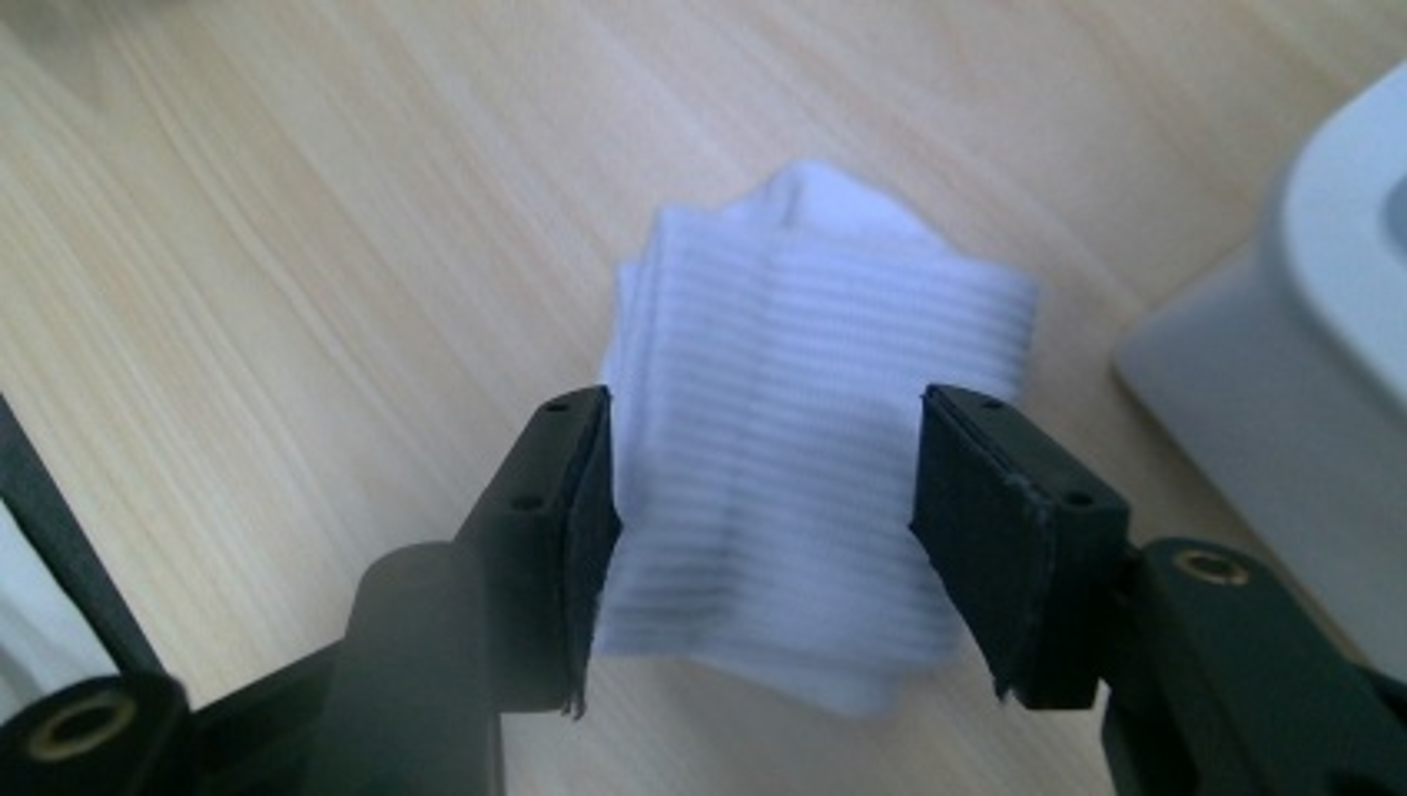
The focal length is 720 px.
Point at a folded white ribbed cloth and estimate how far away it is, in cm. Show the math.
Pixel: (804, 353)
Opposite edges: (734, 673), (855, 181)
Apparent size = sqrt((855 - 734)**2 + (673 - 181)**2) = 507 px
Physical size ~ 11.1 cm
Distance = focal length * physical size / apparent size = 720 * 11.1 / 507 = 15.8 cm
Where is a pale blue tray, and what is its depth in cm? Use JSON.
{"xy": [1329, 316], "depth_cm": 7.2}
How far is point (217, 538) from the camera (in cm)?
18.2
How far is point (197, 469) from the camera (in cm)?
18.5
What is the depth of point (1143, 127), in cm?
15.6
